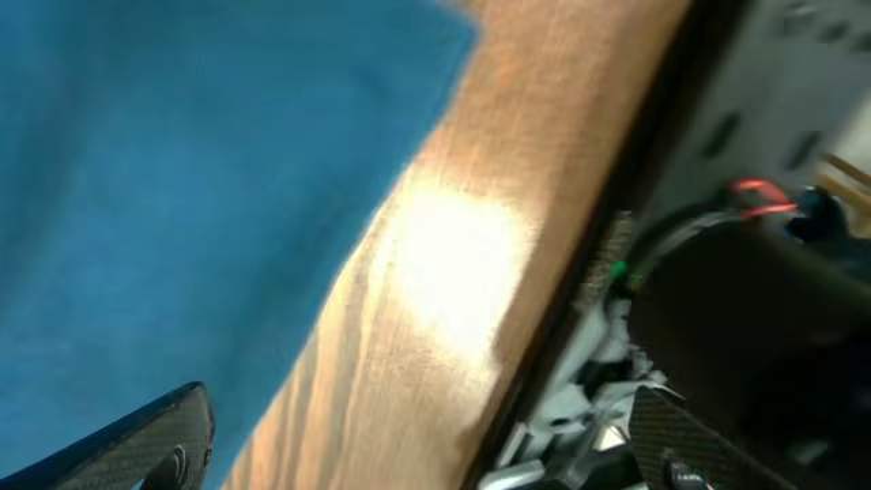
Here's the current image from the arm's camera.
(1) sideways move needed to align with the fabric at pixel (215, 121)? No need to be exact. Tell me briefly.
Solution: Looks like 6 centimeters to the left.
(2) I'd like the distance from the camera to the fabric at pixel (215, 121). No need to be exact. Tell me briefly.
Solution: Estimated at 13 centimeters.
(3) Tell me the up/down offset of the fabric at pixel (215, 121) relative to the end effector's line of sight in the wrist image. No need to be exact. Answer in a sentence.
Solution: I'd say 5 centimeters up.
